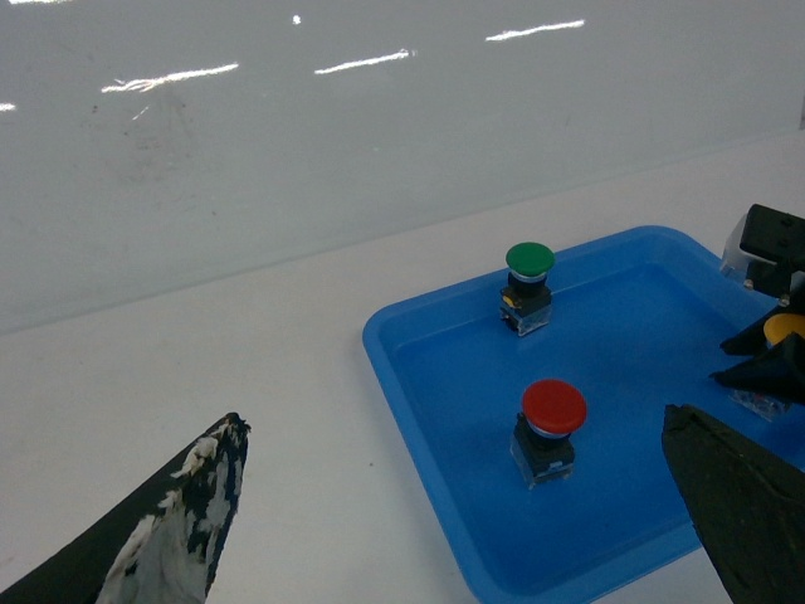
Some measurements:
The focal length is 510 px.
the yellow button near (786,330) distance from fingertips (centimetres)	32.5
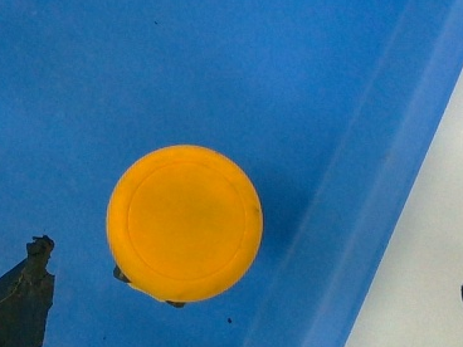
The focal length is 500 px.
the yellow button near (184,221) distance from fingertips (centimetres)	2.5
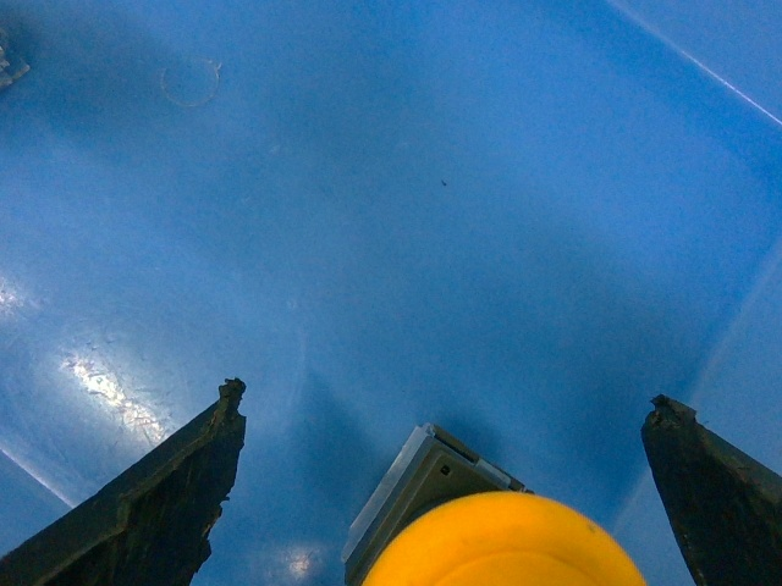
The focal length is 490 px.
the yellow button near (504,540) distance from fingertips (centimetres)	3.6
